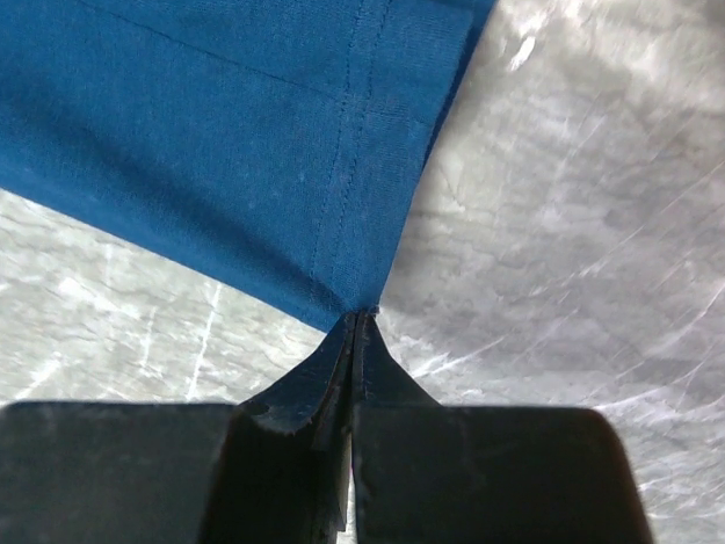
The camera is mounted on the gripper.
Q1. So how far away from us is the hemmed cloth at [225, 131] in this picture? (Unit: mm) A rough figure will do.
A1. 147 millimeters

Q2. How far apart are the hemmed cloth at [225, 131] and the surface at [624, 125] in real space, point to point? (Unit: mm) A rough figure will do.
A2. 123 millimeters

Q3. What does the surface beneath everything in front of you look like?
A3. It is a pale grey and whitish surface with a marbled, streaky pattern.

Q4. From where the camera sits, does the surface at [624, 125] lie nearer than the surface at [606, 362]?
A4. yes

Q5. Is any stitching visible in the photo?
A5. Yes, there are lines of stitching in view.

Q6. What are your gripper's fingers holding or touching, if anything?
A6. The tips of my gripper's fingers are at the corner of a blue piece of fabric, seemingly pinching it.

